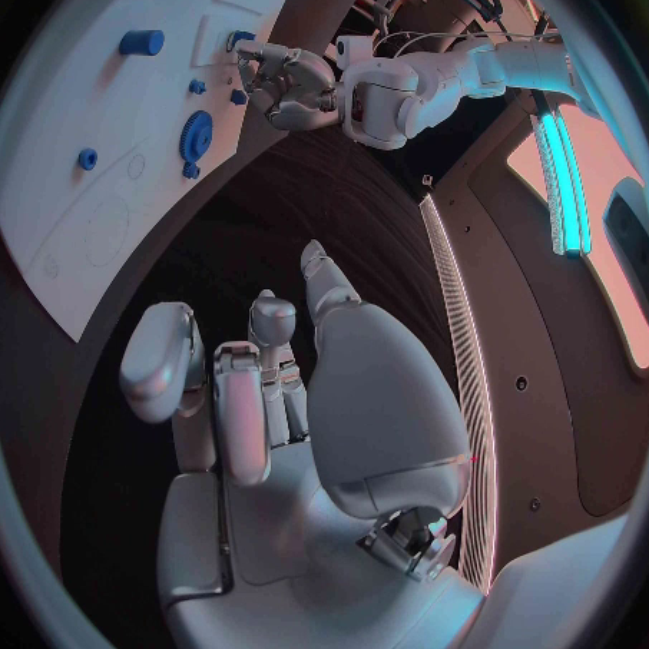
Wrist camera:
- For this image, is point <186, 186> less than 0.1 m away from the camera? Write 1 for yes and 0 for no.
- 0
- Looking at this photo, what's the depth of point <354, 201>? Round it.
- 1.4 m
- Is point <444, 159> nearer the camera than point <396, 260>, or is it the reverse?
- Point <396, 260>
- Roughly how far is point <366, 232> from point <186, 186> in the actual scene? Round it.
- 1.2 m
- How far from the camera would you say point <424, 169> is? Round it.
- 2.6 m
